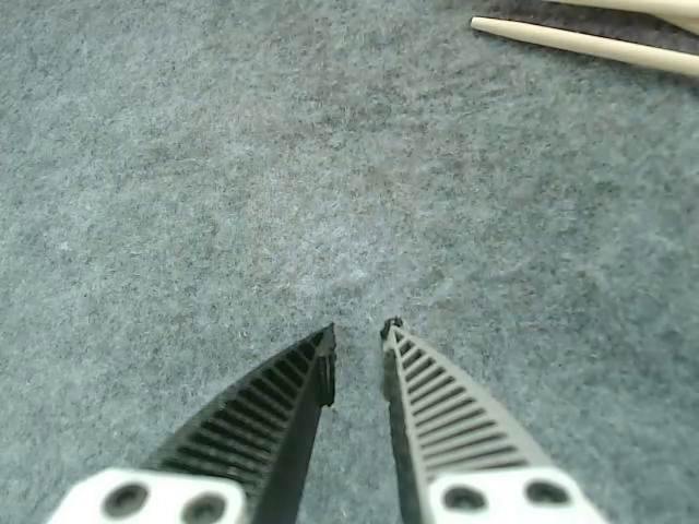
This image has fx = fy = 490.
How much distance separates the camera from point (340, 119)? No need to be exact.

approx. 19 cm

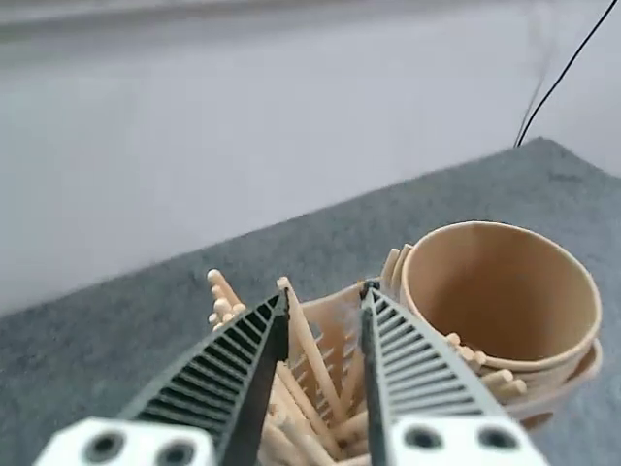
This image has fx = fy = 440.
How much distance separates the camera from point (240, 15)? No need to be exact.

approx. 36 cm

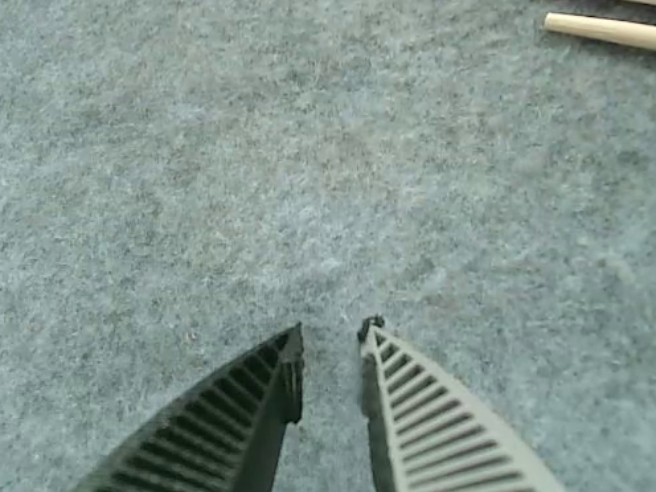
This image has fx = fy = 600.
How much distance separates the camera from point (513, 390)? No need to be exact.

approx. 15 cm

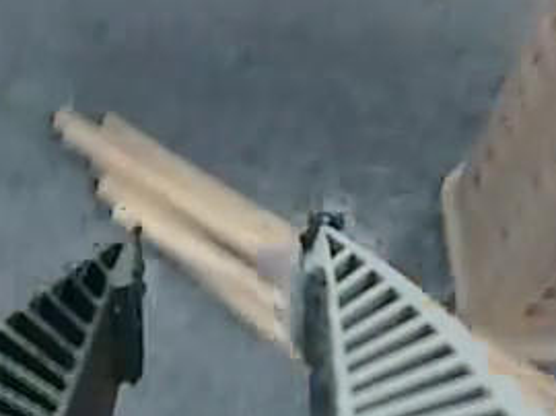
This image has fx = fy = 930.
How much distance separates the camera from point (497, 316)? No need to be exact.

approx. 30 cm

